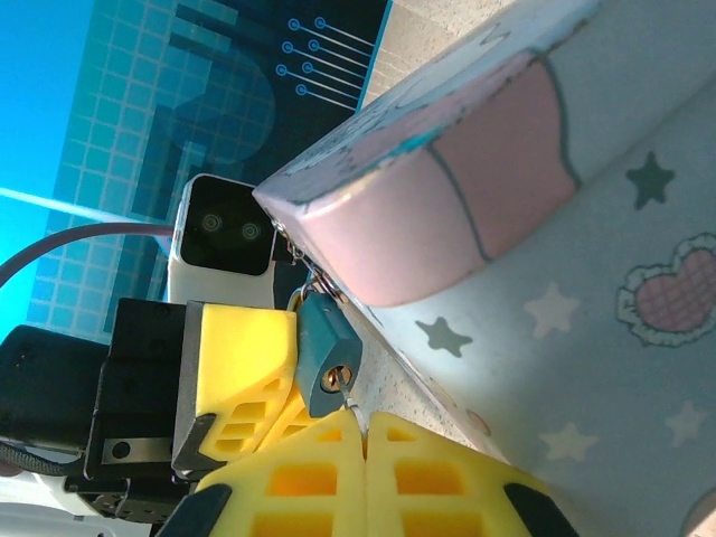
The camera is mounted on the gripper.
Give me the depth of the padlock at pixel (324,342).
About 11.2 centimetres.
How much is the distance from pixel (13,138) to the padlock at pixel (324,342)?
About 75.0 centimetres.
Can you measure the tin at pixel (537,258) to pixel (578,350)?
About 1.6 centimetres.
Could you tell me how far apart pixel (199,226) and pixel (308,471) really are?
About 14.7 centimetres.
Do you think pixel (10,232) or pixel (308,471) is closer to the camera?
Pixel (308,471).
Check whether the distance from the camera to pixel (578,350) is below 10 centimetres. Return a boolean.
True
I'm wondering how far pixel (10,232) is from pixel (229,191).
About 64.9 centimetres.
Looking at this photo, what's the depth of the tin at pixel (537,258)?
About 5.9 centimetres.
